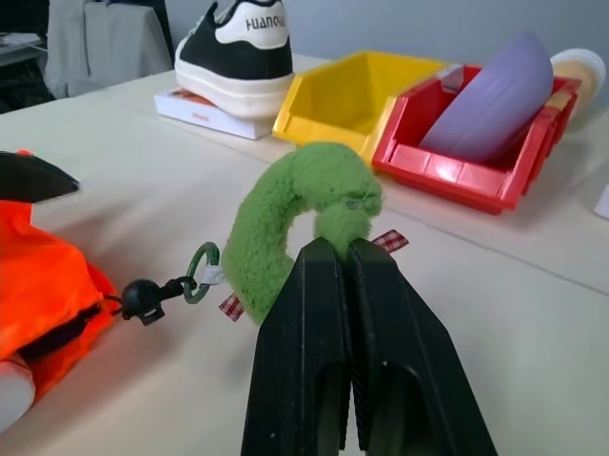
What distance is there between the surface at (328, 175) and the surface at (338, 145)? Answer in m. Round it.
About 0.01 m
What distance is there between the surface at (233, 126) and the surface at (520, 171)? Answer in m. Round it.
About 0.31 m
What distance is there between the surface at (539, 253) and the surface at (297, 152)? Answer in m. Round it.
About 0.23 m
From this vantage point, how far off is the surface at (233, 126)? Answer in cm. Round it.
About 45 cm
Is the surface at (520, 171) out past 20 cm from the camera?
Yes
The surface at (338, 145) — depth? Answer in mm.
About 115 mm
